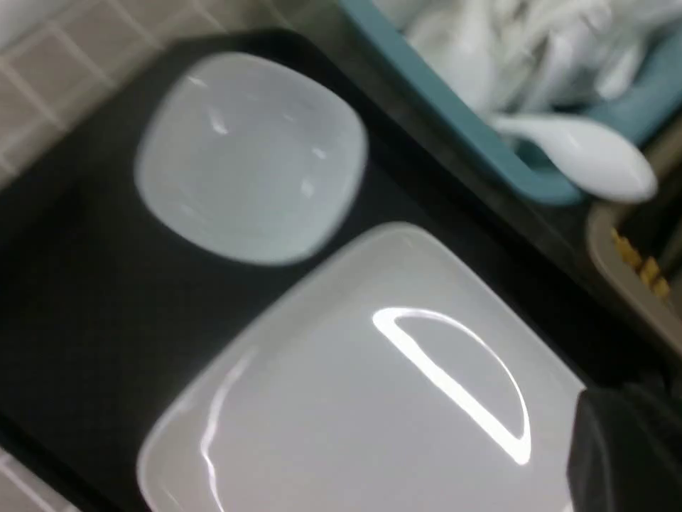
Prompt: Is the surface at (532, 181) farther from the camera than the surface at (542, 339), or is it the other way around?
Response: The surface at (542, 339)

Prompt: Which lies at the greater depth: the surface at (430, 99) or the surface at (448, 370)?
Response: The surface at (448, 370)

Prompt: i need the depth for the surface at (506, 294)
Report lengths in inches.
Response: 17.1 in

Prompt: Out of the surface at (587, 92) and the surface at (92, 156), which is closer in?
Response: The surface at (92, 156)

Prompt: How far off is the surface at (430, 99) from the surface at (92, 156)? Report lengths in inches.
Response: 7.8 in

